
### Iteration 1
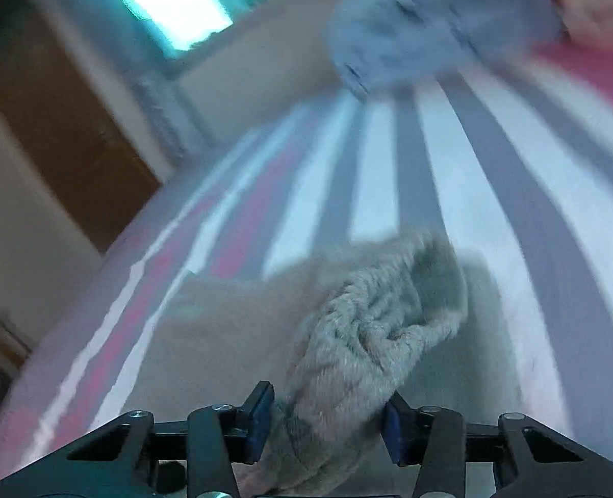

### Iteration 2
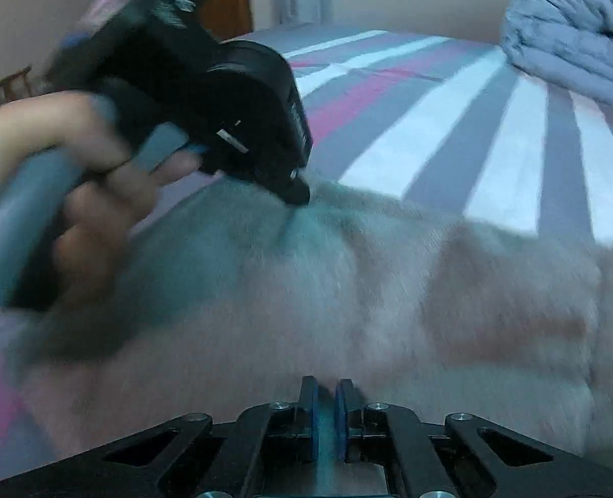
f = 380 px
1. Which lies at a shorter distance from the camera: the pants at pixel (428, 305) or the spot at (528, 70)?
pants at pixel (428, 305)
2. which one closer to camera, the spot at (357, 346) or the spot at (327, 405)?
spot at (327, 405)
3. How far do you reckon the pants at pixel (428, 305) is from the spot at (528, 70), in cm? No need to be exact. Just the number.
65
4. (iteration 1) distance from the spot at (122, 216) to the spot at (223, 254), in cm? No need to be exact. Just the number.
169
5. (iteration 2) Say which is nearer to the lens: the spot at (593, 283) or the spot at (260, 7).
spot at (593, 283)
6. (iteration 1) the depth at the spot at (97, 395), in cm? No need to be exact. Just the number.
36
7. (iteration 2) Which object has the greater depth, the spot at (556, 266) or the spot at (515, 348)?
spot at (556, 266)
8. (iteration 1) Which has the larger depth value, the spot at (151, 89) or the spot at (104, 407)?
spot at (151, 89)
